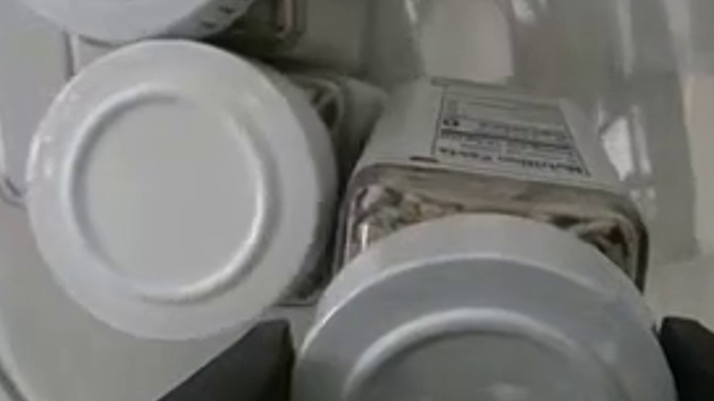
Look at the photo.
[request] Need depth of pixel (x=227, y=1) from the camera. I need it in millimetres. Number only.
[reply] 125
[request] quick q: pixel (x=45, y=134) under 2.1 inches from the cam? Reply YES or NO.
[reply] NO
